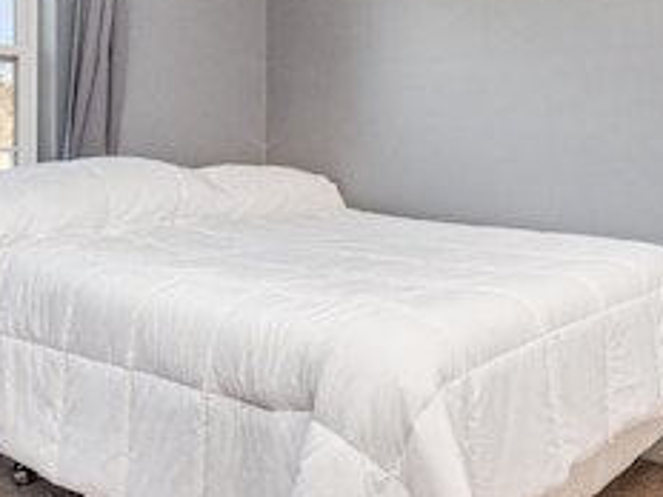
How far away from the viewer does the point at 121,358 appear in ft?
6.65

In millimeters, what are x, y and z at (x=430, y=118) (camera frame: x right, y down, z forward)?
(403, -523, 3228)

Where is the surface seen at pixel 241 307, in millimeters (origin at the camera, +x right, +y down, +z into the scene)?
(-174, 114, 1810)

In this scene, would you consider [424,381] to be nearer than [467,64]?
Yes

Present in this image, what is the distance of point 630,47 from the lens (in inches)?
101

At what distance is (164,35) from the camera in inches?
138

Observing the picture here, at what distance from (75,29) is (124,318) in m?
1.54

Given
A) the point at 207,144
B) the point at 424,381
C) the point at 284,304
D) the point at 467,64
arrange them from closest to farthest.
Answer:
1. the point at 424,381
2. the point at 284,304
3. the point at 467,64
4. the point at 207,144

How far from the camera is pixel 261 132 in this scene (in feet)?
12.8

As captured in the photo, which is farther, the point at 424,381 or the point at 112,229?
the point at 112,229

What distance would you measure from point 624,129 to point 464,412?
1.48 m

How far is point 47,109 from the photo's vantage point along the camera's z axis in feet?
10.6

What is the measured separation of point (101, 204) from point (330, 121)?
4.03ft

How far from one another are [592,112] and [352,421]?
1671mm

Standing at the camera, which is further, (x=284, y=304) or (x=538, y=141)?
(x=538, y=141)

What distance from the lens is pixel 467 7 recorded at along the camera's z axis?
304 cm

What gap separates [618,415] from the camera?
1.95m

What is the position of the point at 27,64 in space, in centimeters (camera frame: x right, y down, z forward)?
(-109, -70, 321)

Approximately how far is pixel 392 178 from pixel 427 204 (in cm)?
21

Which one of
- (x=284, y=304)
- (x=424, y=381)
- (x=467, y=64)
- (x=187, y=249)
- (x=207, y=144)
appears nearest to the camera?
(x=424, y=381)

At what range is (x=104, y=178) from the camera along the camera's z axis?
9.11 feet

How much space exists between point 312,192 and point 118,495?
1.60m

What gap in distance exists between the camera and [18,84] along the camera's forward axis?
3209mm
